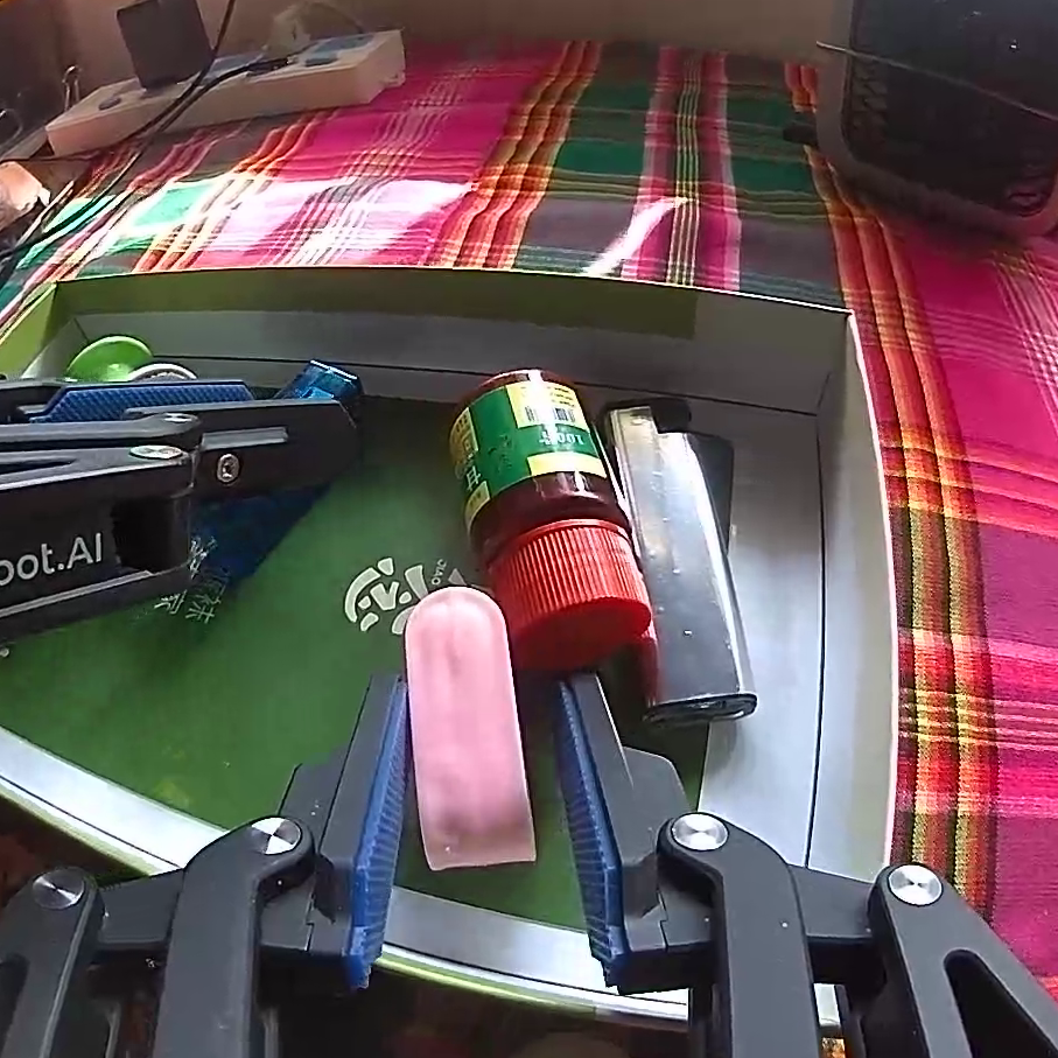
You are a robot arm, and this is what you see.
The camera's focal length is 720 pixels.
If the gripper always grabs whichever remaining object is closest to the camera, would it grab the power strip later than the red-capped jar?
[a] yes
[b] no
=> a
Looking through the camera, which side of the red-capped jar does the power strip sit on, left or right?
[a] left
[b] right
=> a
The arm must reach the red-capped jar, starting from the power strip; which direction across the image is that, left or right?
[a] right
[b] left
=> a
